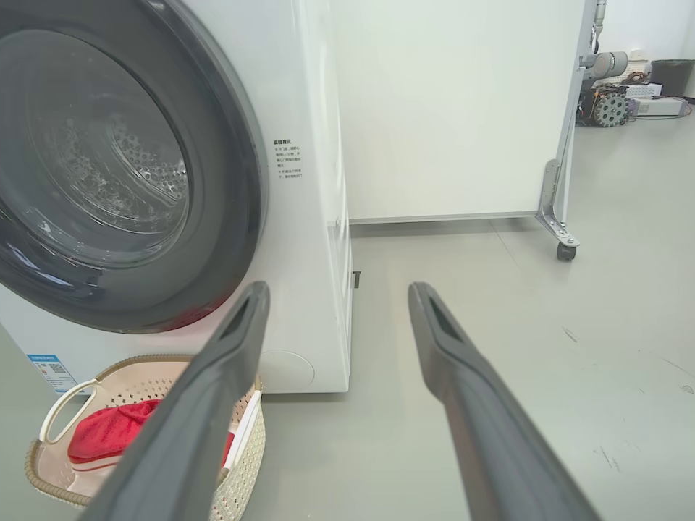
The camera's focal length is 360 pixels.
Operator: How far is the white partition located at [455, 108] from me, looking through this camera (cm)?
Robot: 96.6
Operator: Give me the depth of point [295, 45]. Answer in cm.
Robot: 36.9
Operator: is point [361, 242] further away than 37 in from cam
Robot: Yes
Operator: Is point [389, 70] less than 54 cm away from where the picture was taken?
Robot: No
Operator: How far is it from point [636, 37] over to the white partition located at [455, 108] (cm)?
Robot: 269.2
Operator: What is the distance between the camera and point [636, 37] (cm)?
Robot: 262.0
